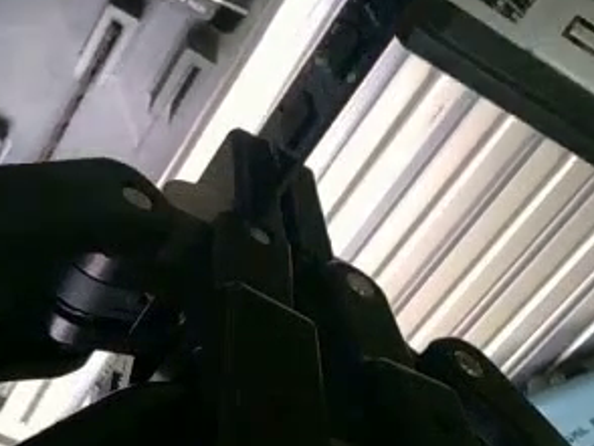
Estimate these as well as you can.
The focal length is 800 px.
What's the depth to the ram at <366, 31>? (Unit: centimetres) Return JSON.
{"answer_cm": 13.8}
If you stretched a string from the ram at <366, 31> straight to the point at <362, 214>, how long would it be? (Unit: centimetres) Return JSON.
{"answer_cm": 26.3}
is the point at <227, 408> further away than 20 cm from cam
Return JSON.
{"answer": false}
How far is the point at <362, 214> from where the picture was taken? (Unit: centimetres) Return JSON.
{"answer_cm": 39.8}
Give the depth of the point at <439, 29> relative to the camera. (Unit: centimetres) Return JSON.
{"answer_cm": 20.2}
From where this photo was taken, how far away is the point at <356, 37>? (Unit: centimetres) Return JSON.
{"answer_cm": 13.8}
